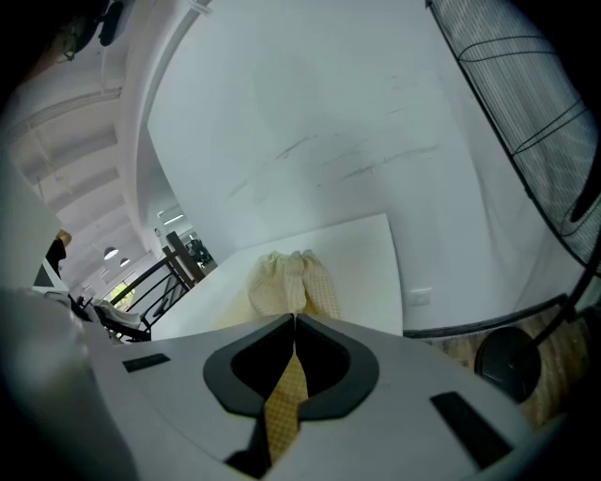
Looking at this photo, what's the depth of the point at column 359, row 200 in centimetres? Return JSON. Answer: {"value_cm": 40}
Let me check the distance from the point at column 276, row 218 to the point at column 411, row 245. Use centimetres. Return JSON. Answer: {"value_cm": 50}
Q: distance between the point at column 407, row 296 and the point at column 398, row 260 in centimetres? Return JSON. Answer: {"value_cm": 19}
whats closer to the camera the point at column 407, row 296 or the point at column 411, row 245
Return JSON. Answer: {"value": "point at column 411, row 245"}
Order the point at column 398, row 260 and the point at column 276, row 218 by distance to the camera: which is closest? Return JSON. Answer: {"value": "point at column 398, row 260"}
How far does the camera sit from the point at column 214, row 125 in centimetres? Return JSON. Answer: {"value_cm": 44}
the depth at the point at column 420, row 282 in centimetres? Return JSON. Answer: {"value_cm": 43}
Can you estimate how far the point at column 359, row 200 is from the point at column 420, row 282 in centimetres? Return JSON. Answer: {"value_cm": 39}
